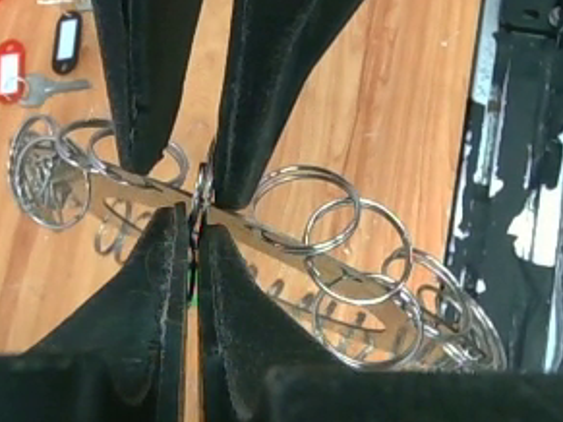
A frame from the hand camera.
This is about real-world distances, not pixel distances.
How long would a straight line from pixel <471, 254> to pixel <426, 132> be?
About 0.081 metres.

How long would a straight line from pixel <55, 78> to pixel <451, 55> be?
About 0.270 metres.

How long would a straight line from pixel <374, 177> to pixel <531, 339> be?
About 0.131 metres.

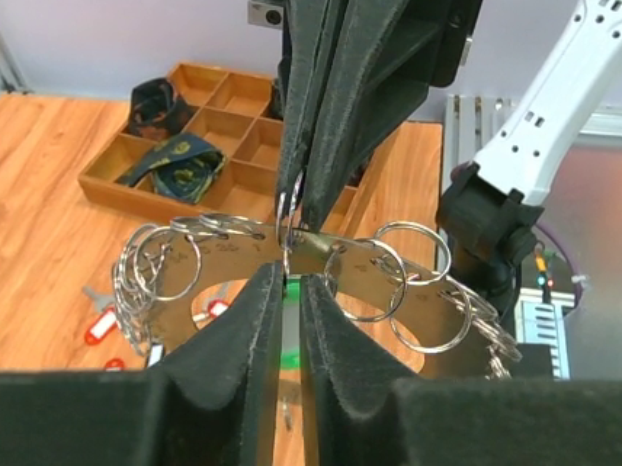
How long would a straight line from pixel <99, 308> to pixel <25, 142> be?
About 0.344 metres.

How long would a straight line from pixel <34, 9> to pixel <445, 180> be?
About 0.662 metres.

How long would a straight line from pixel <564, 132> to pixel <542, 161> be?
About 0.029 metres.

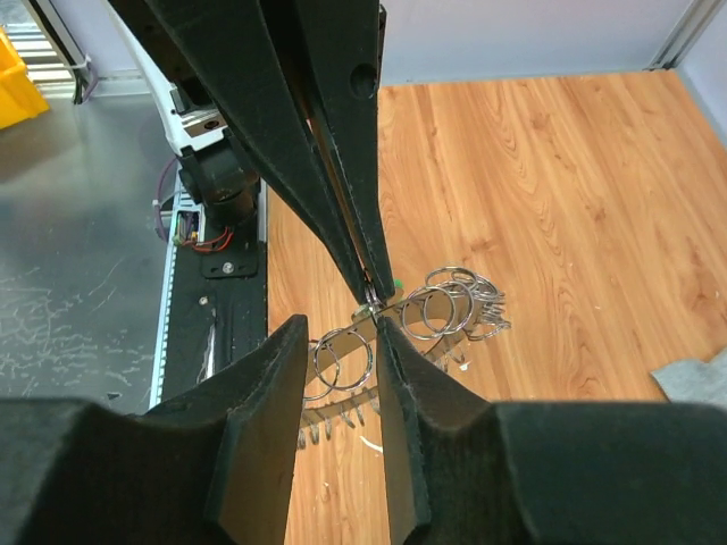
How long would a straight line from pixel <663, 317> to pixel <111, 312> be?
About 0.681 metres.

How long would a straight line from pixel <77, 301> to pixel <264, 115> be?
About 0.539 metres.

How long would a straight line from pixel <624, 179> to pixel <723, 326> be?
About 0.237 metres.

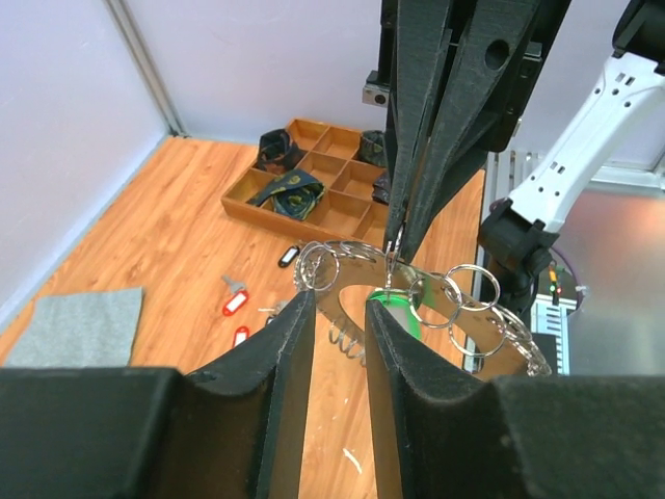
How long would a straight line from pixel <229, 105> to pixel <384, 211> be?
About 0.463 metres.

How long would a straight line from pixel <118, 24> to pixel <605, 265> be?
About 0.974 metres.

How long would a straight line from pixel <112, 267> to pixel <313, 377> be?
About 0.422 metres.

